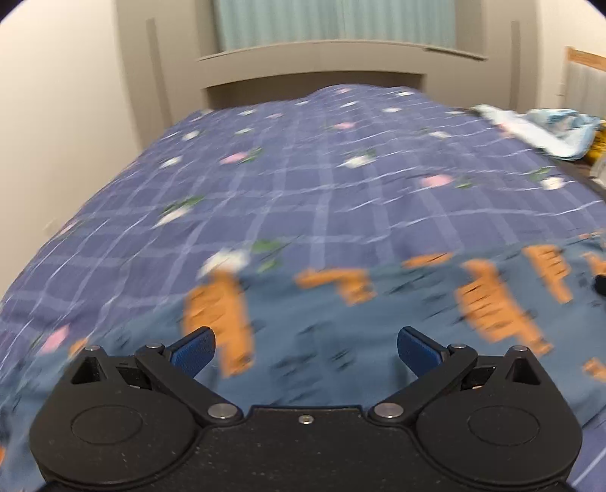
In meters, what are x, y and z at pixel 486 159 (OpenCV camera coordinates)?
(0.328, -0.188, 0.420)

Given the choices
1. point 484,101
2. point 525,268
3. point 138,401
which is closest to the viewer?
point 138,401

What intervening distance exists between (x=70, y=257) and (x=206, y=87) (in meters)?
1.591

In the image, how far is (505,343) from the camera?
153mm

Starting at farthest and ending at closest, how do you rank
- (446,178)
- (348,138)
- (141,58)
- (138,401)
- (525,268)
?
(141,58) → (348,138) → (446,178) → (525,268) → (138,401)

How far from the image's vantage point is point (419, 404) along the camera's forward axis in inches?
2.38

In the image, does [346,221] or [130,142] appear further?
[130,142]

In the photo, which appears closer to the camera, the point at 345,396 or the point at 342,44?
the point at 345,396

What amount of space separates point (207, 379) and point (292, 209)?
22.5 centimetres

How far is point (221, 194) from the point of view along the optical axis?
380mm

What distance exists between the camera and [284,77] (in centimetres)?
151.8

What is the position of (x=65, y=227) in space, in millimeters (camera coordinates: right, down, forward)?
(-447, -63, 379)

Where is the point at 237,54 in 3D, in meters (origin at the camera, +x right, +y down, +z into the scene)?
(-0.413, -1.223, 1.308)

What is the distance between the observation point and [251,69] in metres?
1.377

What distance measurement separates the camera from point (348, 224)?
29.8 cm

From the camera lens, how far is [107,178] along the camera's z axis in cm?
131.7

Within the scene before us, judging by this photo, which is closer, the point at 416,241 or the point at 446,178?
the point at 416,241

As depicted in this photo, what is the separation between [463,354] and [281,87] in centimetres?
188.7

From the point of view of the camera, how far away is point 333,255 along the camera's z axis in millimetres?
259

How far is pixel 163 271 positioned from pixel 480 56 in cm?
214.2

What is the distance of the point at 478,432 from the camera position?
0.045 m

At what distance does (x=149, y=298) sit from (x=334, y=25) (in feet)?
7.233

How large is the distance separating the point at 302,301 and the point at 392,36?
227.0cm
